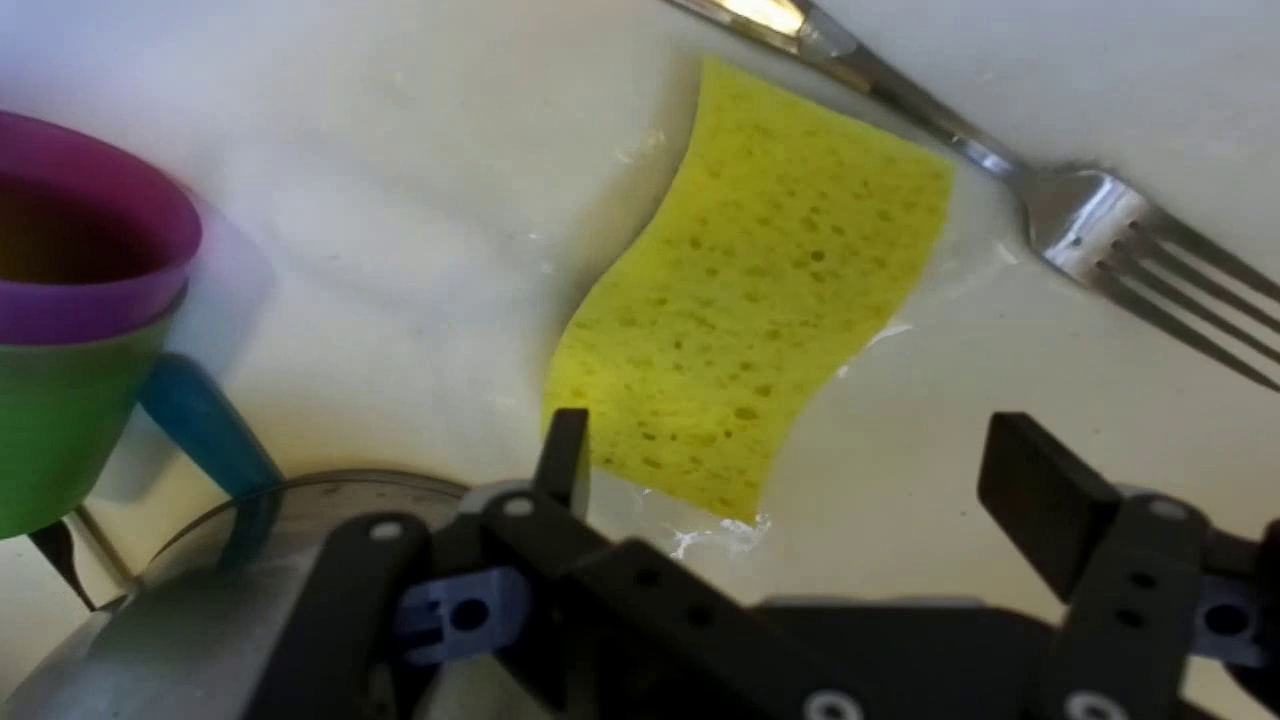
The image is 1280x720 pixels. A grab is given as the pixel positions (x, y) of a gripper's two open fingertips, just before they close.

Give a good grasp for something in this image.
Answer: [[595, 227], [864, 373]]

